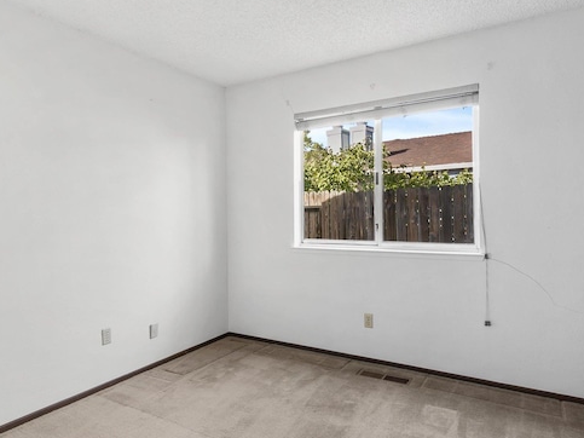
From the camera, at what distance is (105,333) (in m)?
3.11

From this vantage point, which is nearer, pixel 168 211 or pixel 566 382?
pixel 566 382

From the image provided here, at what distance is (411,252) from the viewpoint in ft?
11.0

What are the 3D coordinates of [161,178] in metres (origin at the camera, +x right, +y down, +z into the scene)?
(-1.13, -0.35, 3.61)

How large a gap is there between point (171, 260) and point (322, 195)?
1.50m

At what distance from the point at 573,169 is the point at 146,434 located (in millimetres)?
3101

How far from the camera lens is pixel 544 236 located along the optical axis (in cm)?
288

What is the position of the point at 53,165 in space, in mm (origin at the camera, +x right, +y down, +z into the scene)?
(-1589, -359, 2774)

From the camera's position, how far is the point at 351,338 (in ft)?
12.0

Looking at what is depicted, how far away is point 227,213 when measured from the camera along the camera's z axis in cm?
436

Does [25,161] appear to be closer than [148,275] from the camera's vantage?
Yes

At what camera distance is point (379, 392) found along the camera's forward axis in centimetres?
297

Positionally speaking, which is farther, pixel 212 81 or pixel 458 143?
pixel 212 81

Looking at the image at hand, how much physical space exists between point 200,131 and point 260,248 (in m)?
1.28

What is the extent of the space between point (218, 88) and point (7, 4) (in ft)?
6.57

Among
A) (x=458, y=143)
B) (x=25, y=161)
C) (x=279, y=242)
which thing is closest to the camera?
(x=25, y=161)

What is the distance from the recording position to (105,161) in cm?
313

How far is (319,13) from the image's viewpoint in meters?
2.75

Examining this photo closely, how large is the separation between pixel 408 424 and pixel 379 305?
1.10 m

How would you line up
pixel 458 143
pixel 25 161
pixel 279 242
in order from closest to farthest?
1. pixel 25 161
2. pixel 458 143
3. pixel 279 242

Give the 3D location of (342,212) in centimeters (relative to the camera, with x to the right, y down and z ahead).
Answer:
(46, -6, 387)

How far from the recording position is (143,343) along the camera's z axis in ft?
11.2

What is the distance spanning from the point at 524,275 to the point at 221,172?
2.82 m
